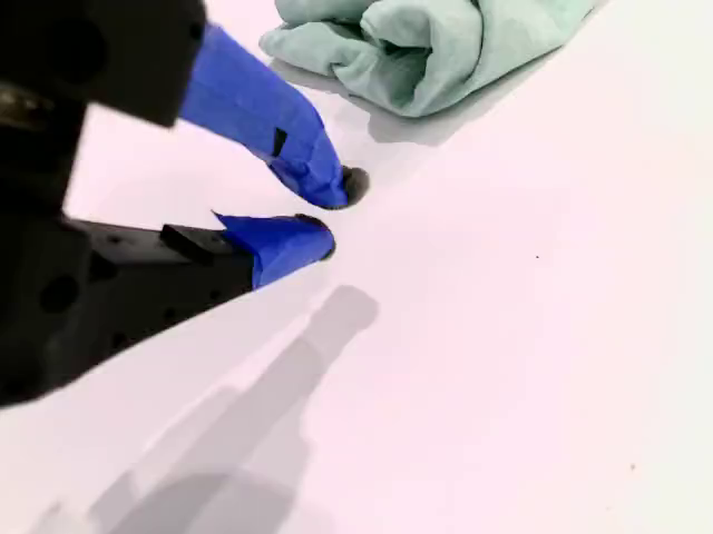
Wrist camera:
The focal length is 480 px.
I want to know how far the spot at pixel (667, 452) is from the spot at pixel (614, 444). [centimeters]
Roughly 0.9 cm.

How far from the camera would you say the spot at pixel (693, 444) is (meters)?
It's 0.093 m away.

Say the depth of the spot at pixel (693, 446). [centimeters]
Around 9.3 cm.

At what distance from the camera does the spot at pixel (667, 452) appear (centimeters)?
I'd say 9.4 cm.

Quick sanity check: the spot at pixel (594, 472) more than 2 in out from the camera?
Yes.

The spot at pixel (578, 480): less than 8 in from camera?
Yes.

